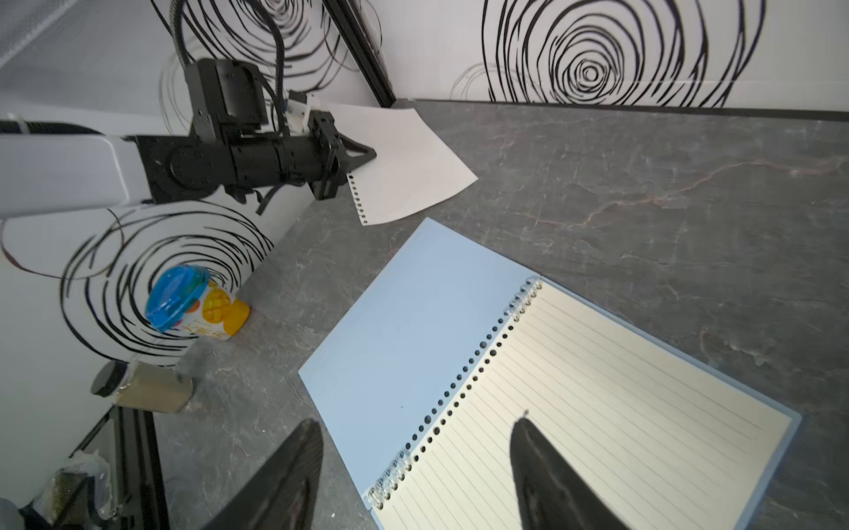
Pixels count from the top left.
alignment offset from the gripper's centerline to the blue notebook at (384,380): 4 cm to the left and 16 cm down
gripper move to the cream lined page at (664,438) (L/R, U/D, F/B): 17 cm to the right, 11 cm down and 7 cm forward
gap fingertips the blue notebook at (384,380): 24 cm
